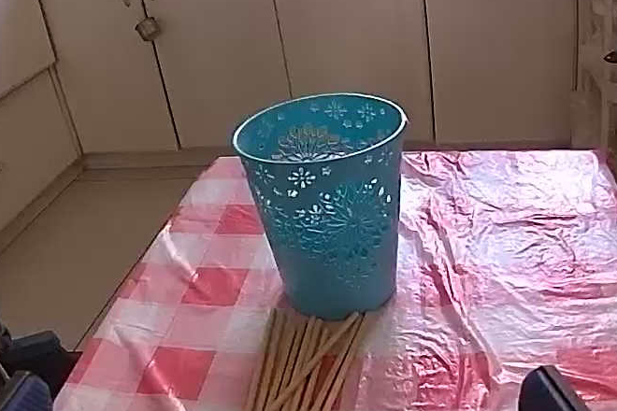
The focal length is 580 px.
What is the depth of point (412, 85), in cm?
138.9
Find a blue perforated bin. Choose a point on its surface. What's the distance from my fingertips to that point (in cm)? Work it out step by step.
Where the fingertips would meet: at (290, 375), depth ~ 12.9 cm
Blue perforated bin: at (340, 229), depth ~ 42.7 cm
Forward = object depth - fingertip depth = 42.7 - 12.9 = 29.8 cm
Right of the fingertips ~ 3.9 cm
Down from the fingertips ~ -2.7 cm
Total distance = sqrt(forward**2 + right**2 + down**2) = sqrt(29.8**2 + 3.9**2 + (-2.7)**2) = 30.2 cm
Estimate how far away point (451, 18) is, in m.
1.263
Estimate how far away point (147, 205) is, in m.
1.590
